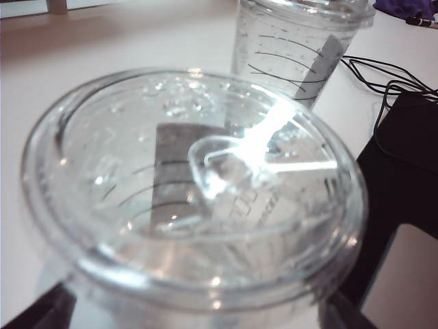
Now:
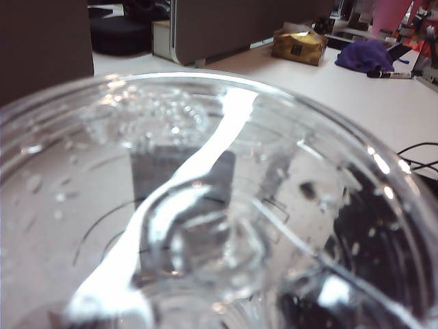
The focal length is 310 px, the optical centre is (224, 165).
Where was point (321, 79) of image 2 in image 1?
hidden
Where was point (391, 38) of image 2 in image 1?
out of view
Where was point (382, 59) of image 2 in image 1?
[425, 7]
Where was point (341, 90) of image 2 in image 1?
[378, 31]
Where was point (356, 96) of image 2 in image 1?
[393, 39]
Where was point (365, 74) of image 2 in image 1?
[403, 20]
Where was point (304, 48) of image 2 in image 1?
out of view
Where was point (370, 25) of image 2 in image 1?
out of view
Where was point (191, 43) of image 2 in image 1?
out of view
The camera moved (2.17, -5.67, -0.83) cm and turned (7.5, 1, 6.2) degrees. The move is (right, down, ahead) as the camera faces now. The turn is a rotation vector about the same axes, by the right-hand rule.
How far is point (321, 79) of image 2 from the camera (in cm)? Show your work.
In image 1: hidden, so can't triangulate
Depth ≈ 75.7 cm
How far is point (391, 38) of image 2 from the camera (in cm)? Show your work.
In image 1: out of view, so can't triangulate
Depth ≈ 131.2 cm
